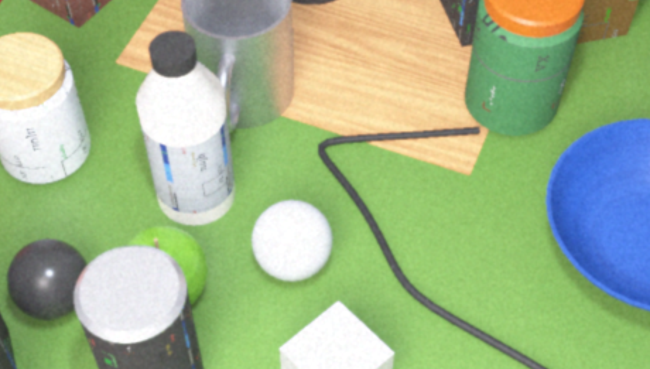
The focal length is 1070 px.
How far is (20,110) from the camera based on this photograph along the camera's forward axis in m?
0.74

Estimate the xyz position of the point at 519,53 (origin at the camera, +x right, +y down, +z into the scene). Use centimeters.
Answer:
(13.7, -9.3, 76.0)

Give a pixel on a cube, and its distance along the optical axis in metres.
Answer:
(337, 366), 0.665 metres

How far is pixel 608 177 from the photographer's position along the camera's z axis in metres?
0.80

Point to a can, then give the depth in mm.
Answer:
(142, 331), 601 mm

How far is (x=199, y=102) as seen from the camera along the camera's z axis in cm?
69.8

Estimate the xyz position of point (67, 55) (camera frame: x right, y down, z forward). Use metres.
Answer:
(-0.216, -0.108, 0.891)

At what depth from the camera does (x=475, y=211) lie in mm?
798

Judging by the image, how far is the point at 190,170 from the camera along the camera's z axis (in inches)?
28.97

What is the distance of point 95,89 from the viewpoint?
0.87m

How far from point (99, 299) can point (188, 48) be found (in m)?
0.17

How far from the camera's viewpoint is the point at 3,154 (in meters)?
0.79

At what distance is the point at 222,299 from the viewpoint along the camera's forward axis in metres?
0.75
